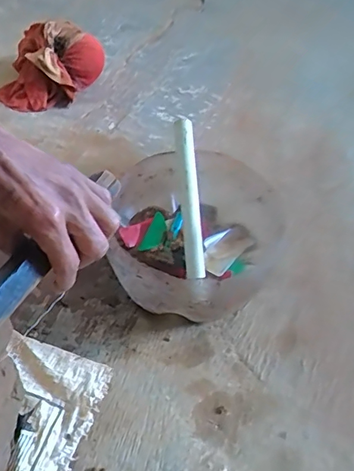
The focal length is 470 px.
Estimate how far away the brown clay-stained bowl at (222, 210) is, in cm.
69.6
